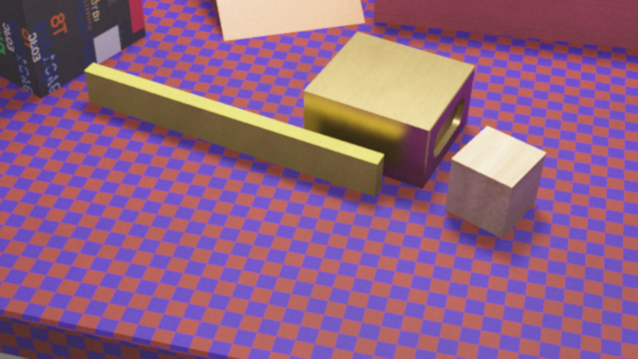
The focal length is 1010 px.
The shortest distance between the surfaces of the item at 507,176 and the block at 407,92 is 1.7 centimetres.
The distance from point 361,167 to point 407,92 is 4.5 centimetres.
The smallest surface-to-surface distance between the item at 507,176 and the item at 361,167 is 3.4 centimetres.
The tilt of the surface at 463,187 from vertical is 0°.
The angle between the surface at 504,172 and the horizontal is 0°.
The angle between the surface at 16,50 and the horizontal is 90°.
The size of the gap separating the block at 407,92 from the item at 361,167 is 0.8 centimetres.
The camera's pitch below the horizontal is 41°.
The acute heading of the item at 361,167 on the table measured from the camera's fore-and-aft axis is 65°.
